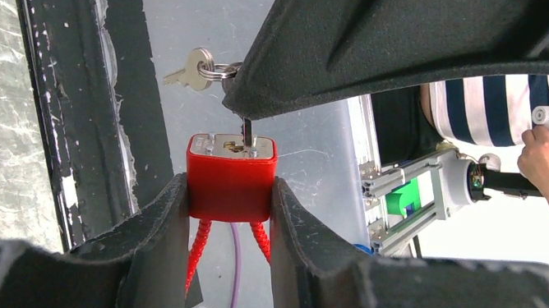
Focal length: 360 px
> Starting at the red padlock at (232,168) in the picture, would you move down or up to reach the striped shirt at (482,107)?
Up.
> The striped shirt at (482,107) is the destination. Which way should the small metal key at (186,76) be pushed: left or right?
Right.
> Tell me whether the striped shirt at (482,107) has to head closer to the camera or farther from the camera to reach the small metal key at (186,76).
Closer.
